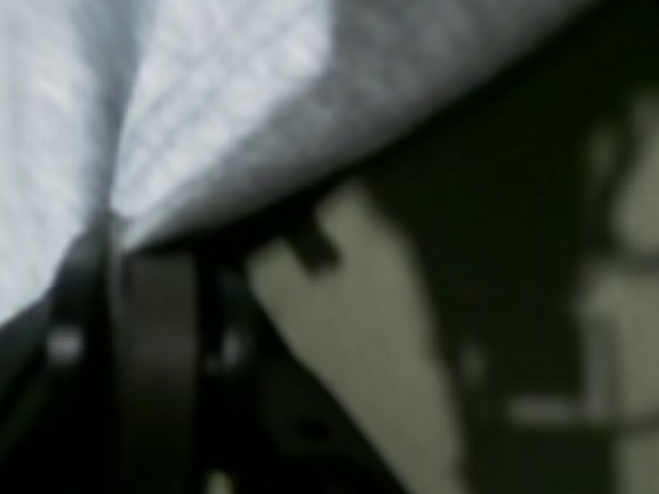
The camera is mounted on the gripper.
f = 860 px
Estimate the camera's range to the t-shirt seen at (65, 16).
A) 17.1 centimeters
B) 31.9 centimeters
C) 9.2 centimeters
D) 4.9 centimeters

A

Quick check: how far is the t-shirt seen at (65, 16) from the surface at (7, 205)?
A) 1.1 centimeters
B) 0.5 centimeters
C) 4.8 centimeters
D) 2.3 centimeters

C

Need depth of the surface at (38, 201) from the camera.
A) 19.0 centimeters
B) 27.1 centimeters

A

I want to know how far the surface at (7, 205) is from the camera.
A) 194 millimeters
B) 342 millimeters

A

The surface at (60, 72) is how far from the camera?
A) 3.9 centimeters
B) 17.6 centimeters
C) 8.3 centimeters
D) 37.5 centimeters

B

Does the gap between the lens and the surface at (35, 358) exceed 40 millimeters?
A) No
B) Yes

B

